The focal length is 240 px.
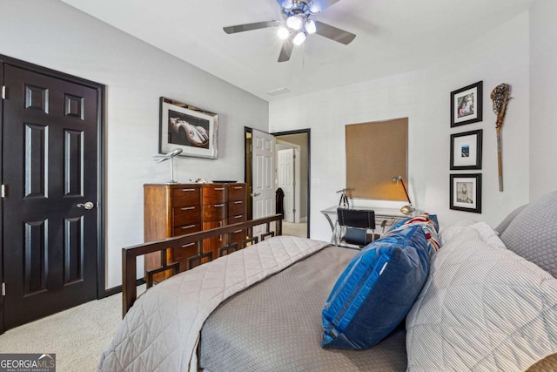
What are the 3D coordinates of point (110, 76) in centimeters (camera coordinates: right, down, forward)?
(-169, -110, 243)

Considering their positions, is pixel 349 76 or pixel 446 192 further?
pixel 349 76

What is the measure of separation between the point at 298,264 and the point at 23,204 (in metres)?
2.23

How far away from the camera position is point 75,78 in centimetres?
219

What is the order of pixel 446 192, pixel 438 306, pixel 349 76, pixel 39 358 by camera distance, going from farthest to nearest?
pixel 349 76 > pixel 446 192 > pixel 39 358 > pixel 438 306

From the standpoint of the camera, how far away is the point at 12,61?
185 cm

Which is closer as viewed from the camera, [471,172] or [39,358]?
[39,358]

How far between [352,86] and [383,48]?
1.06 meters

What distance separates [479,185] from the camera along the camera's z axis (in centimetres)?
250

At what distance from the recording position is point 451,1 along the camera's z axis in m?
2.02

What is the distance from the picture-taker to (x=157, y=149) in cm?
285

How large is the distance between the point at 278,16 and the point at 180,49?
1.27 meters

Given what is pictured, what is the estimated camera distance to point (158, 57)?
9.34ft

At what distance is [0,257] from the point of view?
5.98 feet

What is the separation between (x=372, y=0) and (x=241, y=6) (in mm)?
1111

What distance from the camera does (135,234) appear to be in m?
2.66

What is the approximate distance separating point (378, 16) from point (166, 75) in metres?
2.39

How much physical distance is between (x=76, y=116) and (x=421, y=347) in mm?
2935

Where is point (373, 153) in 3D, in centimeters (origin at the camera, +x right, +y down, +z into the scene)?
(144, -49, 365)

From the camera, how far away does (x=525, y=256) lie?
771mm

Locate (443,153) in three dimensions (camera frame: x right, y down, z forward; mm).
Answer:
(1990, -388, 2920)

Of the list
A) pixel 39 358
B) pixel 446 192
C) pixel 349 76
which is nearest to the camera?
pixel 39 358

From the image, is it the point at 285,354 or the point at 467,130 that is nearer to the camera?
the point at 285,354
